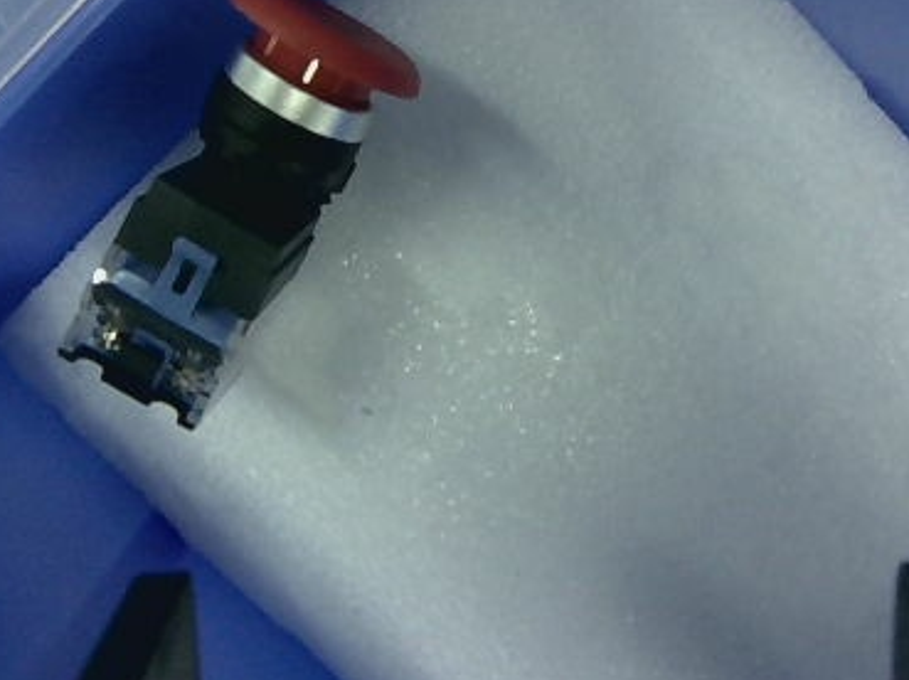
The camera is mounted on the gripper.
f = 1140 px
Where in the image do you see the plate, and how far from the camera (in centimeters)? can't see any plate
